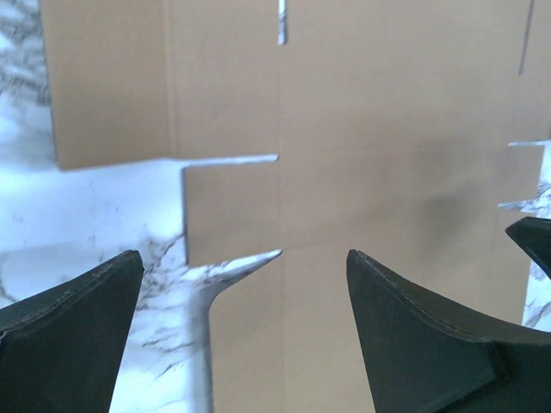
**Question:** How should I move, left or right, to get my gripper in line with the slit near (x=529, y=17)? Format: JSON
**Answer:** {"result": "right"}

**Question:** Along the approach axis only, how far from the fingertips to the slit near (x=529, y=17), in inches? Format: JSON
**Answer:** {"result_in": 9.9}

